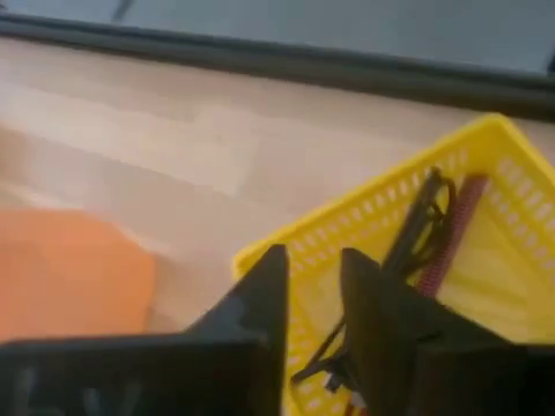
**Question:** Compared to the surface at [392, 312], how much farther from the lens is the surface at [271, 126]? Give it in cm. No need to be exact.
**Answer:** 23

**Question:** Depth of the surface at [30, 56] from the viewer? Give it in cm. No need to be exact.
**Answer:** 41

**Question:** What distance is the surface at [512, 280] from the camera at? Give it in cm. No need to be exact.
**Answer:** 21

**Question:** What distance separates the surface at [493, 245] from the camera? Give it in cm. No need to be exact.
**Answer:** 22

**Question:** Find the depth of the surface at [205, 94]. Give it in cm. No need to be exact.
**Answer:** 33

